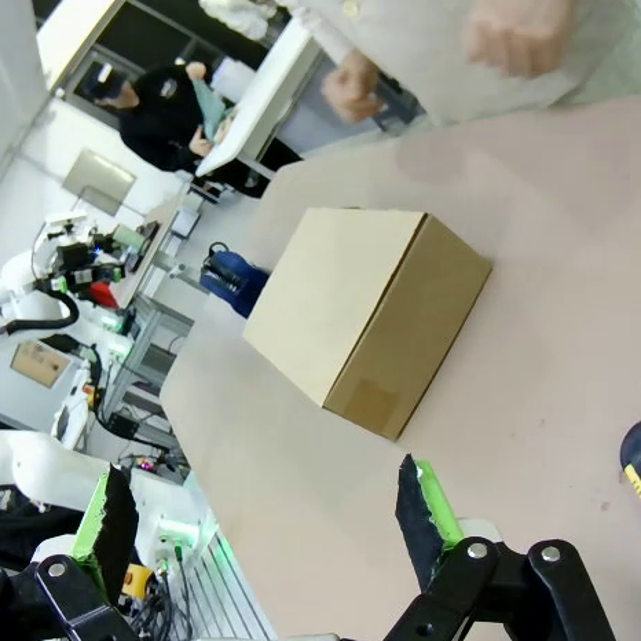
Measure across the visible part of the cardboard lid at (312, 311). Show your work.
Physical size ≈ 18.7 cm
Edges: (281, 370), (367, 210)
Size in pixels = √((367 - 281)² + (370 - 210)²) = 182 px
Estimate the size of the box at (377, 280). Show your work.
Physical size ≈ 18.2 cm
Edges: (312, 400), (414, 212)
Size in pixels = √((414 - 312)² + (400 - 212)²) = 214 px
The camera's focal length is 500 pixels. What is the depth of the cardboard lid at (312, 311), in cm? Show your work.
Distance = focal length × physical size / size in pixels = 500 × 18.7 / 182 = 51.4 cm
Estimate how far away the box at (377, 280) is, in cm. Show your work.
Distance = focal length × physical size / size in pixels = 500 × 18.2 / 214 = 42.5 cm
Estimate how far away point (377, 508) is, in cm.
41.0
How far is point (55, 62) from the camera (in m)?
5.081
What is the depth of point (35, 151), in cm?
539.7
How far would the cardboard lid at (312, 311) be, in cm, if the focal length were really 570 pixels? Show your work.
Distance = focal length × physical size / size in pixels = 570 × 18.7 / 182 = 58.6 cm
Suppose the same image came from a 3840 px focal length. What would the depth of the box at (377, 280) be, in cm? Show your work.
Distance = focal length × physical size / size in pixels = 3840 × 18.2 / 214 = 326.6 cm
